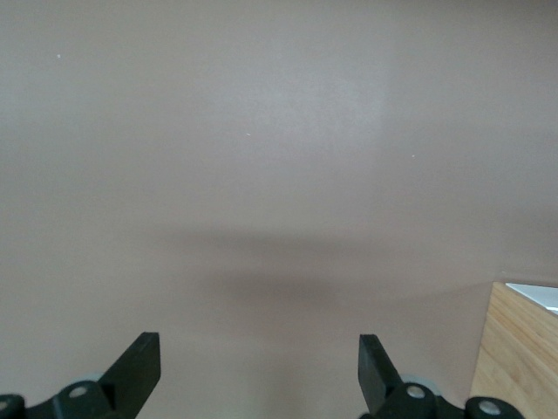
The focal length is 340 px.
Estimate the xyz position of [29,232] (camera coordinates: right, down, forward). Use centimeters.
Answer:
(-45.2, 3.5, 59.9)

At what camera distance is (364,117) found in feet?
1.815

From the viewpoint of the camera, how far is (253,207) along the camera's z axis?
1.908 feet

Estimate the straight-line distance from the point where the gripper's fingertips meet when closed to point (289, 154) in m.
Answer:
0.433

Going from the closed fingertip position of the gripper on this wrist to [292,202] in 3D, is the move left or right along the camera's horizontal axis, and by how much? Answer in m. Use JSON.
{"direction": "right", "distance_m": 0.029}

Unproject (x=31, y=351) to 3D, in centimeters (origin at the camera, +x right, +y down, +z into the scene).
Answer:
(-47.4, 26.2, 63.6)

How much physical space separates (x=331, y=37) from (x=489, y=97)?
0.273 m

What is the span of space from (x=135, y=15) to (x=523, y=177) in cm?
69.1

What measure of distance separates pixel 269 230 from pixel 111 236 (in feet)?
0.925

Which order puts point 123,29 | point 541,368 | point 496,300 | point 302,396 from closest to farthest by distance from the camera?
point 541,368
point 123,29
point 496,300
point 302,396

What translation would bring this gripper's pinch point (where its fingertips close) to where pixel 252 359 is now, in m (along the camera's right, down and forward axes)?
(-0.044, 0.209, 0.462)

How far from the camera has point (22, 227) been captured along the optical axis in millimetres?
598

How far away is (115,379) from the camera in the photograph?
0.377 ft

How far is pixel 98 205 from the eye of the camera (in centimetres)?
58.8

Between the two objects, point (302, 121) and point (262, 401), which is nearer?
point (302, 121)

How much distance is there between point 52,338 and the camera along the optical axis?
63.0 cm

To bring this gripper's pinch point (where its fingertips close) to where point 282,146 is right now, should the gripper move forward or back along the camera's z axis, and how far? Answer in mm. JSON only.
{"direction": "forward", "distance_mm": 400}

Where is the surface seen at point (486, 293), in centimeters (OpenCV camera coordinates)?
(36.4, 14.3, 59.5)

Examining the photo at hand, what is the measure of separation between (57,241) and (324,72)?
549mm

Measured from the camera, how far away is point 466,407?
0.098 metres

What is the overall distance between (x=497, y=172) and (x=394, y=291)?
0.266m

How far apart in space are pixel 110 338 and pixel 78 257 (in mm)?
161

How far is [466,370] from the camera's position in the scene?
2.030ft

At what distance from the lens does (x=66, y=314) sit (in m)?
0.622

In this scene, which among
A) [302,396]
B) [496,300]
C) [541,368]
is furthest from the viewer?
[302,396]

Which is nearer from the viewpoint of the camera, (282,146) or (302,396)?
(282,146)

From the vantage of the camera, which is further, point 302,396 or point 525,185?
point 302,396
